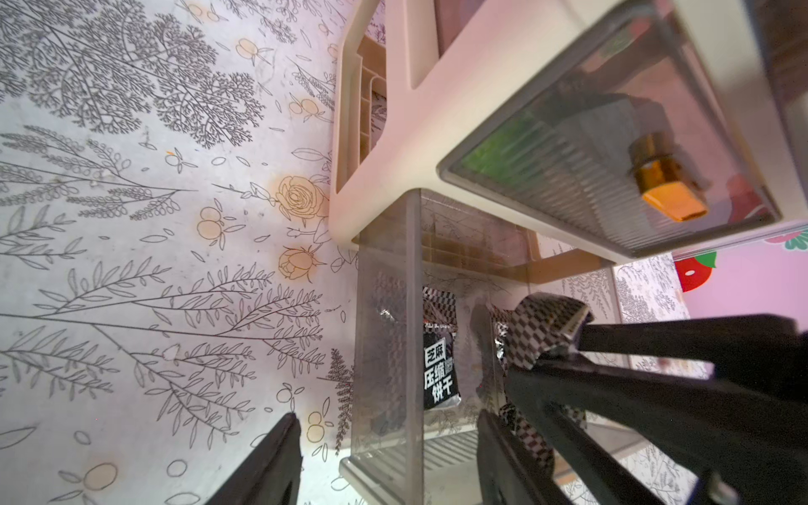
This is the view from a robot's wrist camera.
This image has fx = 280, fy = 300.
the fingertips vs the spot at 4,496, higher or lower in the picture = higher
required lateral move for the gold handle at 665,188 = right
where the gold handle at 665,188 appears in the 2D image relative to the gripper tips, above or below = above
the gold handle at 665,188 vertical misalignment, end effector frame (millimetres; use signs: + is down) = -64
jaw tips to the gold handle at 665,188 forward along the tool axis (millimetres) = 42
